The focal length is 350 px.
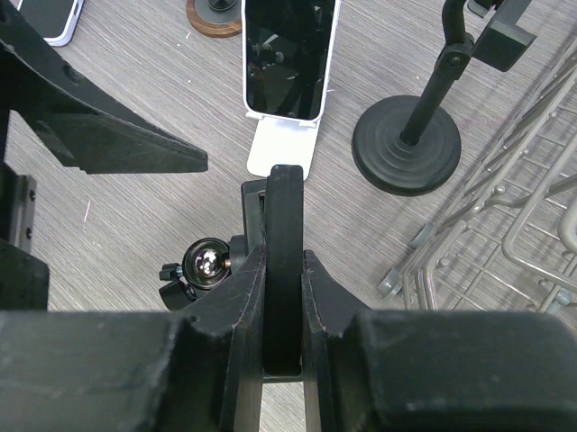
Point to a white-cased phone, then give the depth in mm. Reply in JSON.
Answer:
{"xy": [288, 53], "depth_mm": 290}

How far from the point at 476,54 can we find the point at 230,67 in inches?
11.69

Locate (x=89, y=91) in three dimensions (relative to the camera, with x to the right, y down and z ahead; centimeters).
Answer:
(-8.7, -5.4, 15.2)

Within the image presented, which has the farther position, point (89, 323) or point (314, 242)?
point (314, 242)

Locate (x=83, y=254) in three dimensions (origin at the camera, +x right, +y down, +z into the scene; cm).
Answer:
(-21.3, 4.0, 36.1)

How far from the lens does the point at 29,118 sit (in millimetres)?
148

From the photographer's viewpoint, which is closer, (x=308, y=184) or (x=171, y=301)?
(x=171, y=301)

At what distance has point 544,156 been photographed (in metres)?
0.363

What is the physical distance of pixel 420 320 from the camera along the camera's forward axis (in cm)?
3.3

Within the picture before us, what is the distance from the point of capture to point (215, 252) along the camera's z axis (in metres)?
0.175

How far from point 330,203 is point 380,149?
75mm

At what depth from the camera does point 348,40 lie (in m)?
0.416

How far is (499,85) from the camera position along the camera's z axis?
38.9 centimetres

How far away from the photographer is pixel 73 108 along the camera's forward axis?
14.6 centimetres

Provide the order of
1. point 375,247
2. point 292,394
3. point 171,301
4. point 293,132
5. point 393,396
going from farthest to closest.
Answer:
point 293,132, point 375,247, point 292,394, point 171,301, point 393,396

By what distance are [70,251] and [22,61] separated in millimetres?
289

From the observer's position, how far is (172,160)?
194 mm

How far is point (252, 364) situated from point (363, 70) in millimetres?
388
